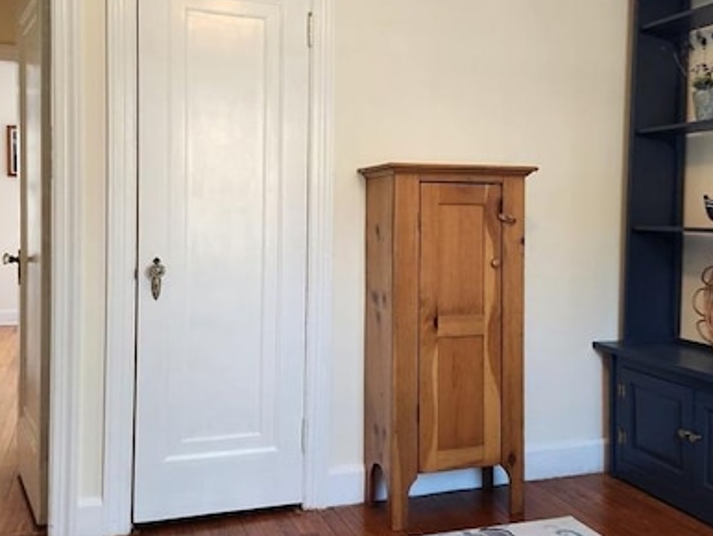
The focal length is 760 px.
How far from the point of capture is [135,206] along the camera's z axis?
277 cm

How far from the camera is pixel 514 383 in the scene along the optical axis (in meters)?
2.92

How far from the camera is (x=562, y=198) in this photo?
3357mm

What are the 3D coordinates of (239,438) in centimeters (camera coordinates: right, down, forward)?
(-44, 65, 295)

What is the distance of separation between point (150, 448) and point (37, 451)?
42cm

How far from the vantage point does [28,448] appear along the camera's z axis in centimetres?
311

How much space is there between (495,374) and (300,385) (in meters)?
0.76

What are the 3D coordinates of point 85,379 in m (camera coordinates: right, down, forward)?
(-0.96, 0.39, 2.77)

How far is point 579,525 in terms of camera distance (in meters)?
2.84

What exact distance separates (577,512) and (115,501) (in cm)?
173

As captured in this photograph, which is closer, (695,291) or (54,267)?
(54,267)

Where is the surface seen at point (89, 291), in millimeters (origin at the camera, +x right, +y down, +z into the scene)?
(-939, 79, 2747)

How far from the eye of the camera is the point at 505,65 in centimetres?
323

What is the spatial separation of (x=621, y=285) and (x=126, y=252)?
2.15 meters

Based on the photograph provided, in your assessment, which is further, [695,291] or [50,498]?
[695,291]

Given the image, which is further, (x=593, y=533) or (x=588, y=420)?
(x=588, y=420)

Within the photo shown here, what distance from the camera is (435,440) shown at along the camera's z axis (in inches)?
112

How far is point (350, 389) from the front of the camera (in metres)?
3.08

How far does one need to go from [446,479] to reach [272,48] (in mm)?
1879

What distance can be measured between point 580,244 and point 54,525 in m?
2.38

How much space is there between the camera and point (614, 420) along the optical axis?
11.1 feet
